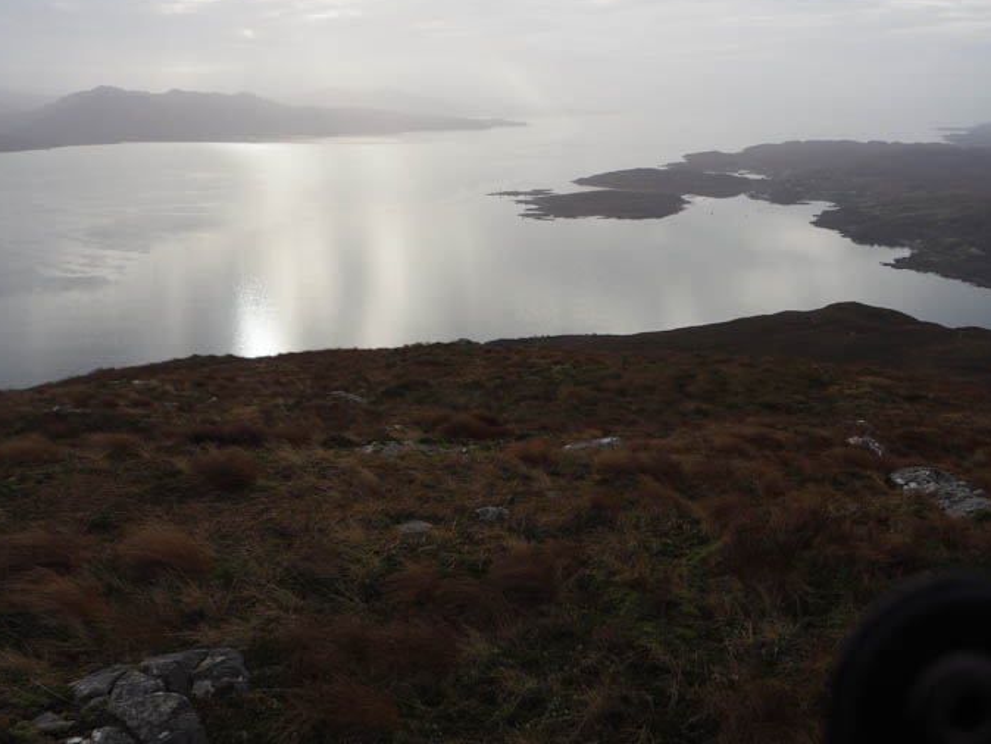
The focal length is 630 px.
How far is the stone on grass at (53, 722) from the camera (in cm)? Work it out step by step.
Opposite edges: (34, 719), (71, 730)
Real span ≈ 25.3 cm
Span in the image = sqrt((71 - 34)^2 + (730 - 719)^2) = 39 px
Depth = focal length * real span / span in the image = 630 * 25.3 / 39 = 408.7 cm
